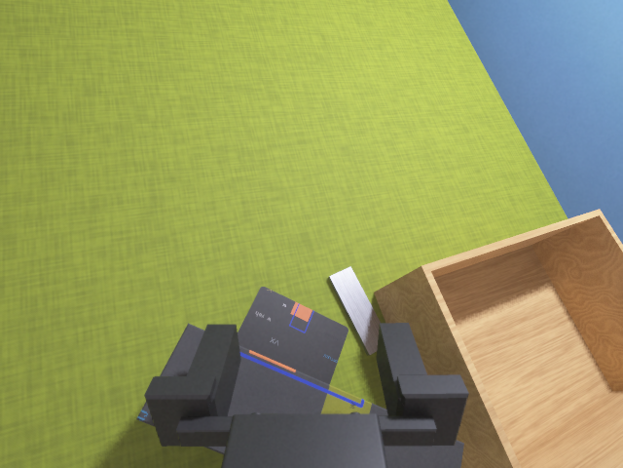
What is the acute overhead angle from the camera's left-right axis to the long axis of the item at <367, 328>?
63 deg
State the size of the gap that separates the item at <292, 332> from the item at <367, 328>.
0.2in
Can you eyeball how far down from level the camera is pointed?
63 deg
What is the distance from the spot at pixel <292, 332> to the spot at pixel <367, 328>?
2.6in
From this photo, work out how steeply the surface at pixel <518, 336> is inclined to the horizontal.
0 deg
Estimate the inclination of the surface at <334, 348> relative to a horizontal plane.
0 deg
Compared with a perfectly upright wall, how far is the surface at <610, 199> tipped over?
0 deg
